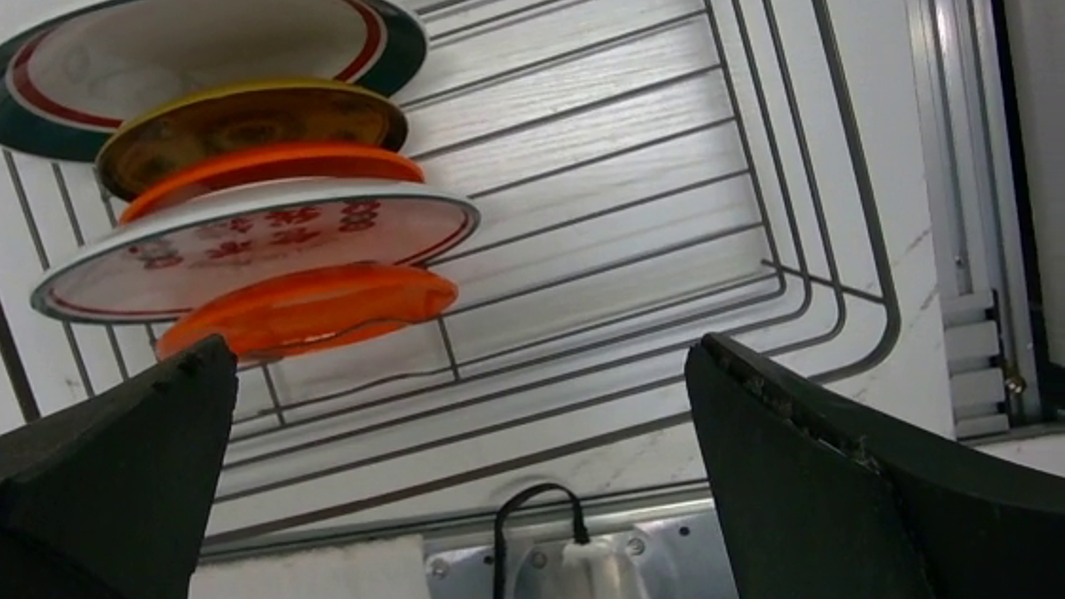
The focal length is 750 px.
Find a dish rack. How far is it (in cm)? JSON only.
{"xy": [630, 90], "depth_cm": 42.6}
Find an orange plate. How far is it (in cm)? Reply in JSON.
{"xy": [342, 304], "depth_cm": 35.6}
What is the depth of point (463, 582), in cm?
44.8
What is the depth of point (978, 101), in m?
0.43
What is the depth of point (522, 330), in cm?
44.5
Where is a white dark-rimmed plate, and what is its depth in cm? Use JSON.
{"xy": [52, 90], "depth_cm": 31.9}
